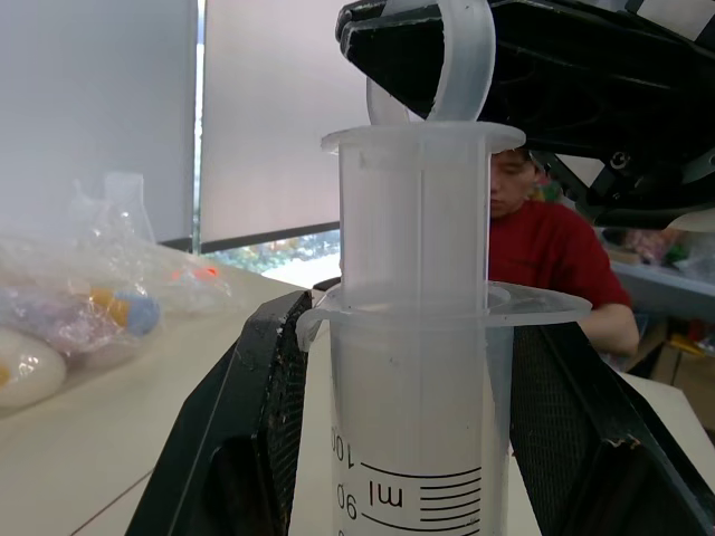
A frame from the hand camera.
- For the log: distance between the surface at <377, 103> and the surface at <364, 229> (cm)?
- 2.4 cm
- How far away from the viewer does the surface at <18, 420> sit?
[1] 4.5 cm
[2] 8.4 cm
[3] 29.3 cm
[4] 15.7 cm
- 3
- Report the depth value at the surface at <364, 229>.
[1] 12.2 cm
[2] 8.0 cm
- 2
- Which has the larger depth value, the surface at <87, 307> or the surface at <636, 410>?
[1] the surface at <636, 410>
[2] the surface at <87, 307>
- 2
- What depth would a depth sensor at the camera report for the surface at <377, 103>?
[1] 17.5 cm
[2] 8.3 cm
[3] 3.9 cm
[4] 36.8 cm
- 2
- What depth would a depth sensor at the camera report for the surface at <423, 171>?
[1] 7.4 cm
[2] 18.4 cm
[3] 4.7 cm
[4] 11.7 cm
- 1
